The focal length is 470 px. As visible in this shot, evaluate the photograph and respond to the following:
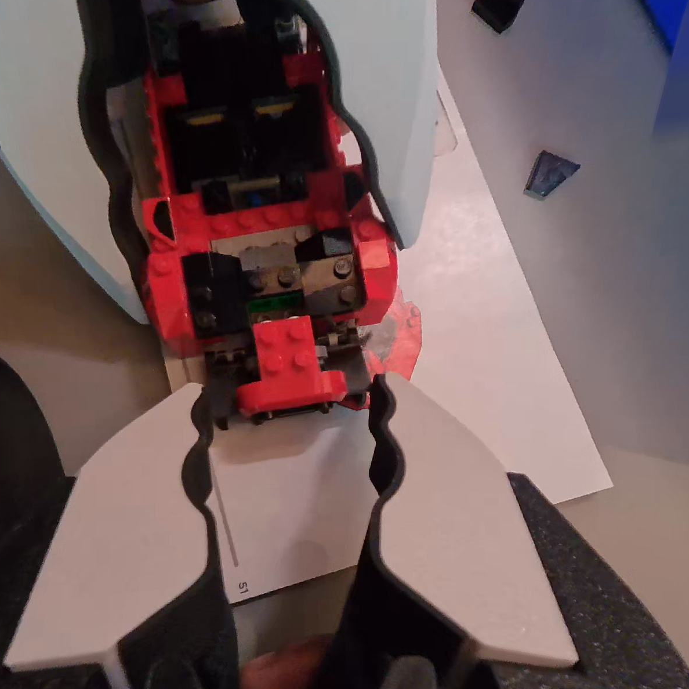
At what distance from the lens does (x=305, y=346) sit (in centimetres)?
13.1

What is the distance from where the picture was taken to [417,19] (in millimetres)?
114

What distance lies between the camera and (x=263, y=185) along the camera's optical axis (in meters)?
0.152

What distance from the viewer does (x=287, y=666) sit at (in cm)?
12.1

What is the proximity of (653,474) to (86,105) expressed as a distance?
196 mm

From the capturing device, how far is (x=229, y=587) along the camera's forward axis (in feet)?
0.416

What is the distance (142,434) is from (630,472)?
6.09 inches

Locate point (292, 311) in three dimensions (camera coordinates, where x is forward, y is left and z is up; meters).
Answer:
(0.141, 0.017, 0.008)

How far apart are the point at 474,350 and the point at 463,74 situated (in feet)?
0.367

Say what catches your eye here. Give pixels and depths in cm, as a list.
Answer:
- car [260,248]: 14.3 cm
- white paper sheet [495,374]: 16.6 cm

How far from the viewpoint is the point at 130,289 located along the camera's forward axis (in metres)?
0.131

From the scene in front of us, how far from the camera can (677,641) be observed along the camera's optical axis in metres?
0.144

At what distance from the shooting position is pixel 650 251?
19.2 cm

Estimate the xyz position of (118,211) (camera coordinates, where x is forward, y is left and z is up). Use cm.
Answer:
(12.7, 6.2, 3.4)

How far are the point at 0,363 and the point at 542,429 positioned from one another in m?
0.177
